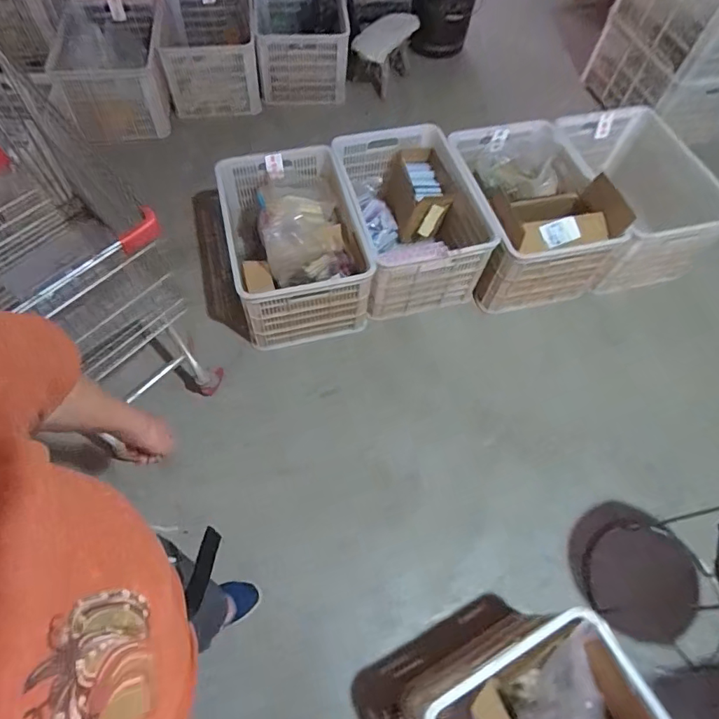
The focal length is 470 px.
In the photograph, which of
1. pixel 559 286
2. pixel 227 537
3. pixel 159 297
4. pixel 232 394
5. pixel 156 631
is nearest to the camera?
pixel 156 631

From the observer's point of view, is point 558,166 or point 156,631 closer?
point 156,631

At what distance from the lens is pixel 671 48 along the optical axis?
188.0 centimetres

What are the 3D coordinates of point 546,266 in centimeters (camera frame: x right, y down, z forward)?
(57.1, -28.9, 149.3)

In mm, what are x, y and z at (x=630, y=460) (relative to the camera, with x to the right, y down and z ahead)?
(840, 312, 1550)

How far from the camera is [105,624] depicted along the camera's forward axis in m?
0.257

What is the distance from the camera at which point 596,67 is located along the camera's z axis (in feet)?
7.087

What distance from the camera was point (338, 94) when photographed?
191.0 centimetres

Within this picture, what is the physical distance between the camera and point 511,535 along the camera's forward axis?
1.411 metres

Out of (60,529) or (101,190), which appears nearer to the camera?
(60,529)

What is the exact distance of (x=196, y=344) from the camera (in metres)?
1.507

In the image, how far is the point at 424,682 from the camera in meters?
1.133

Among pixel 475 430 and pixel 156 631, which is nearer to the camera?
pixel 156 631

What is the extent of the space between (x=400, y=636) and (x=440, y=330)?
88.8 centimetres

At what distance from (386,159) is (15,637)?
1686 millimetres

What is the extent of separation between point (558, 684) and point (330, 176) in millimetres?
1487

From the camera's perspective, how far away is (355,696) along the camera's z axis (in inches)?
44.41

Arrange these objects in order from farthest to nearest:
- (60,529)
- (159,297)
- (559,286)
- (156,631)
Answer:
(559,286) > (159,297) > (156,631) > (60,529)

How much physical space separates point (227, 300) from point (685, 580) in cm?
148.5

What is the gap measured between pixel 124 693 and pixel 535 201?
5.307ft

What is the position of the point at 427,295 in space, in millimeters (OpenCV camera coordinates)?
(220, -215, 1578)

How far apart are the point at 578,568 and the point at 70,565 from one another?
142.1 cm

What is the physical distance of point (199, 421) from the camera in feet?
4.637
